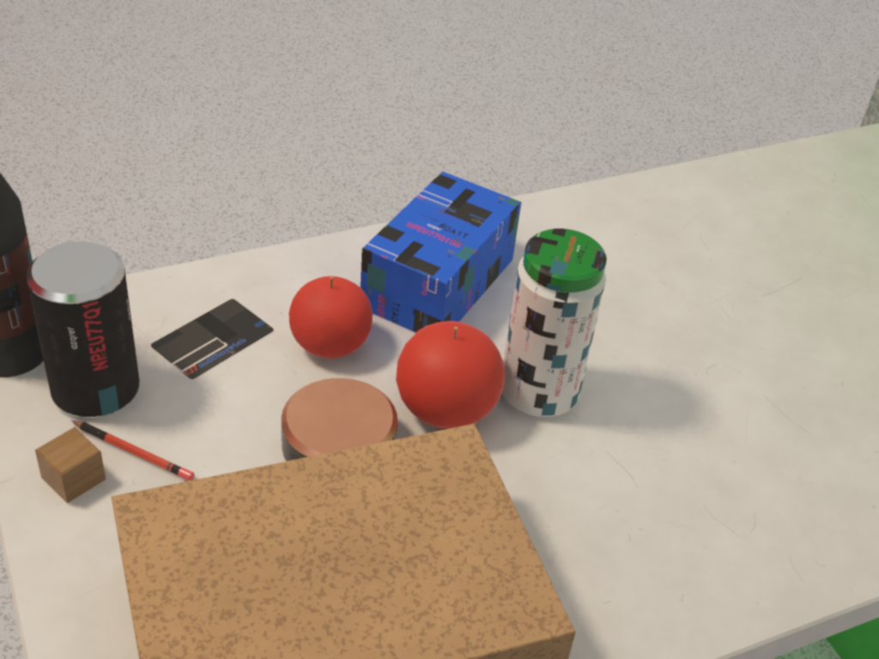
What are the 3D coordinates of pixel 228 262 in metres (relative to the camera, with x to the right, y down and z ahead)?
(-0.184, -0.059, 1.020)

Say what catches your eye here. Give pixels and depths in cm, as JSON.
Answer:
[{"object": "jar", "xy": [553, 321], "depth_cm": 83.7}, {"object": "can", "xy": [336, 418], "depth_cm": 84.5}]

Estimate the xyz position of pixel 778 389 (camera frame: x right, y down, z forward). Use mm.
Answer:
(278, 50, 955)

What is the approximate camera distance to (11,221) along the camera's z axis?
81.8 centimetres

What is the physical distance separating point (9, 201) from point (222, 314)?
20.8cm

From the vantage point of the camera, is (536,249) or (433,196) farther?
(433,196)

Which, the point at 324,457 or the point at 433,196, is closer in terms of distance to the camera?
the point at 324,457

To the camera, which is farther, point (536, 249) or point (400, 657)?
point (536, 249)

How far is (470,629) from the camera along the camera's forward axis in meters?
0.680

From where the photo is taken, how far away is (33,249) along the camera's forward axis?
6.863ft

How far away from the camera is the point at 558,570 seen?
2.637 feet

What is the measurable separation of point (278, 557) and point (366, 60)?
2.114 m

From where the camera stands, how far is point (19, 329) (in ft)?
2.865

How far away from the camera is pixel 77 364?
0.830 m

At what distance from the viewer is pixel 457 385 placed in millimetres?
843

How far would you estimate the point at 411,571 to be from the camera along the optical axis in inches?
27.81

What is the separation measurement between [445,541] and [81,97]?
2004 mm

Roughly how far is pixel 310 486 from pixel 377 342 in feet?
0.754
